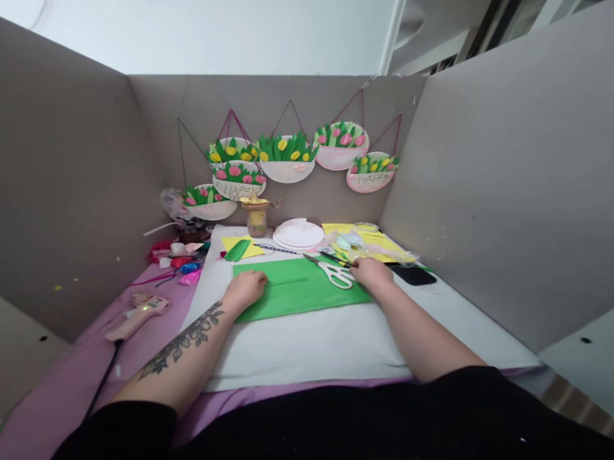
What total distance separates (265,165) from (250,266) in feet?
1.301

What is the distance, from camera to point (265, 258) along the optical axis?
59.5 cm

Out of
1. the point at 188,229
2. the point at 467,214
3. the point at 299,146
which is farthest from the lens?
the point at 188,229

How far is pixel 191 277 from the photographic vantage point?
471 millimetres

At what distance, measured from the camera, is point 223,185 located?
638 mm

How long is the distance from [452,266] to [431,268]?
0.061 m

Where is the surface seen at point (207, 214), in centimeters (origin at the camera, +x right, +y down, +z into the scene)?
(-35.8, -7.7, 68.6)

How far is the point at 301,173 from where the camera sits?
645 mm

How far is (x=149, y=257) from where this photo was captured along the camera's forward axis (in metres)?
0.520

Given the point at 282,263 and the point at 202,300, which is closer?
the point at 202,300

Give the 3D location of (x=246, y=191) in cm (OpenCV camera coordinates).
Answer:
(-20.6, -17.3, 65.9)

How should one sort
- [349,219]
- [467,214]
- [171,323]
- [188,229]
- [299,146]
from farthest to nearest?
[349,219] → [188,229] → [299,146] → [467,214] → [171,323]

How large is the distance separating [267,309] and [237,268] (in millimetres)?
187

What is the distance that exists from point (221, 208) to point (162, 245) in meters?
0.248

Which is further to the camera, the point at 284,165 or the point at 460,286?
the point at 284,165

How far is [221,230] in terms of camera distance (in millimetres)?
703

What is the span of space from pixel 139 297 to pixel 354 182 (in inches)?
28.88

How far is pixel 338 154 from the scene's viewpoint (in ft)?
2.082

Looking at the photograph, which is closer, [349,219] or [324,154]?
[324,154]

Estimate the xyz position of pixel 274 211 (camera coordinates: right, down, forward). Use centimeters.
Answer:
(-12.4, -9.4, 74.6)

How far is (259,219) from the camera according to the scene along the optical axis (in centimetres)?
68.5

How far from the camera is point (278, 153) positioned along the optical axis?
0.588 metres

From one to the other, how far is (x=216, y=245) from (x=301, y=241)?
0.910ft
